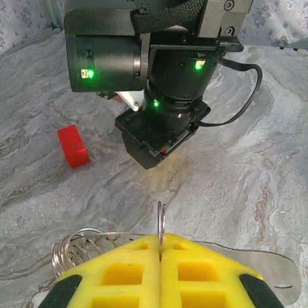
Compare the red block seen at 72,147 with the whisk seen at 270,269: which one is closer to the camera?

the whisk

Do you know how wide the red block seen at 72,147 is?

30 mm

